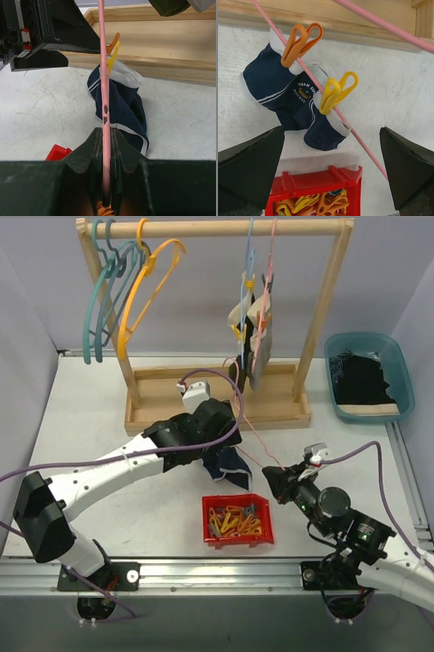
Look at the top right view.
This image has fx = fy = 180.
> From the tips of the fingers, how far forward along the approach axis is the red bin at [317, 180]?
1.6cm.
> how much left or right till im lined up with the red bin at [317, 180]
Left 3.1cm.
